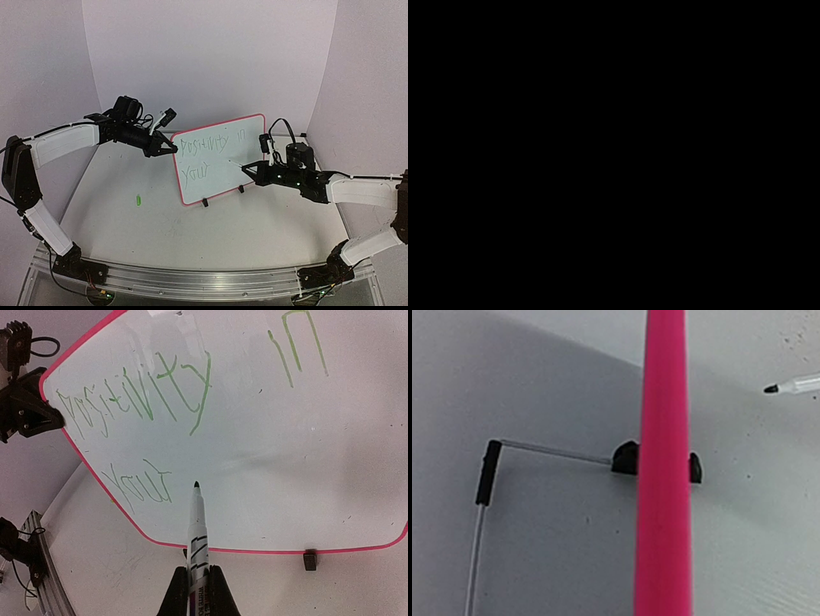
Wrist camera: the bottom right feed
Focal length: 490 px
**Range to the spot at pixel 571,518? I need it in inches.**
approx. 14.8 in

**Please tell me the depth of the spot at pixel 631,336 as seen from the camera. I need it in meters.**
approx. 0.503 m

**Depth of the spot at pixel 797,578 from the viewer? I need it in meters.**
approx. 0.370 m

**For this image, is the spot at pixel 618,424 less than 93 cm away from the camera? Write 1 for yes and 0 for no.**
1

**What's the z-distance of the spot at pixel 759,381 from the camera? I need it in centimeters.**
approx. 49.4 cm

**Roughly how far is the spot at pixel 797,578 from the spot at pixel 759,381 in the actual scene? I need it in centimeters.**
approx. 21.9 cm

